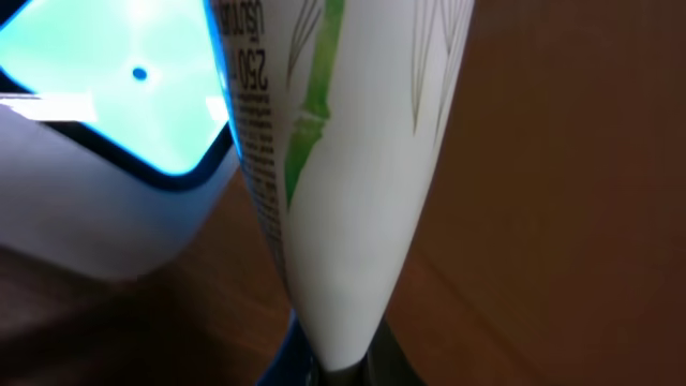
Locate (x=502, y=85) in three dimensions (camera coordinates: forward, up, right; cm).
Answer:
(19.7, 6.1, 9.3)

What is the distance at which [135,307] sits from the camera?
157mm

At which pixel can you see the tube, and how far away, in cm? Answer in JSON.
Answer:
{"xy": [343, 161], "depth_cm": 6.2}

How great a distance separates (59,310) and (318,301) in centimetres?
13.0

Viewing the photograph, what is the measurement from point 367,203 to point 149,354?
148 millimetres

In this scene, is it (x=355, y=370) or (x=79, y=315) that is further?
(x=79, y=315)

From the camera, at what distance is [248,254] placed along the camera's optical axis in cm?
20.7

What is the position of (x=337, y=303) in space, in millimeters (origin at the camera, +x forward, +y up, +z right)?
(69, -22, -1)

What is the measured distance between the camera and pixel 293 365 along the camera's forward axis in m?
0.06

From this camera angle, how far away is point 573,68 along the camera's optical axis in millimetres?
187

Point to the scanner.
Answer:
[107,204]

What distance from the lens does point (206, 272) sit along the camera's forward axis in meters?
0.19

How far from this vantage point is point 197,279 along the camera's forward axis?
0.18 meters

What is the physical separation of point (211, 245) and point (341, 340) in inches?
5.52

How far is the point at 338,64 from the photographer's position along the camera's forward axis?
2.22 inches

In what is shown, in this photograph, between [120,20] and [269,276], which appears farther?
[269,276]

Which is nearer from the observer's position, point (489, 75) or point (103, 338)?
point (103, 338)

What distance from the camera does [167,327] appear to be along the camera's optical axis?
16.5cm

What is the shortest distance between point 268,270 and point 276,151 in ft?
0.54
